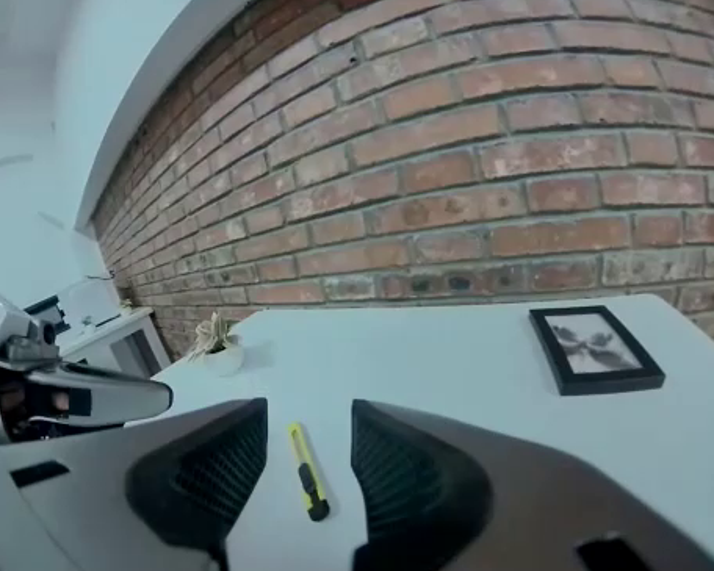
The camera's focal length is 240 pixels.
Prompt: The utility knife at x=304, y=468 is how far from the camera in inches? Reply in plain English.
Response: I'd estimate 6 inches.

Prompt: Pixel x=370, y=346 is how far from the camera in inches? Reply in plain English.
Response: I'd estimate 13 inches.

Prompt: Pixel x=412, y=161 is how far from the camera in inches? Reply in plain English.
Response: I'd estimate 14 inches.

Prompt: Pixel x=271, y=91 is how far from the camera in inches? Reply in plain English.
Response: I'd estimate 15 inches.

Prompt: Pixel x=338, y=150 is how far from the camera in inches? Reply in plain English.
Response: I'd estimate 15 inches.

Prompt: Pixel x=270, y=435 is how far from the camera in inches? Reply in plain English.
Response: I'd estimate 8 inches.

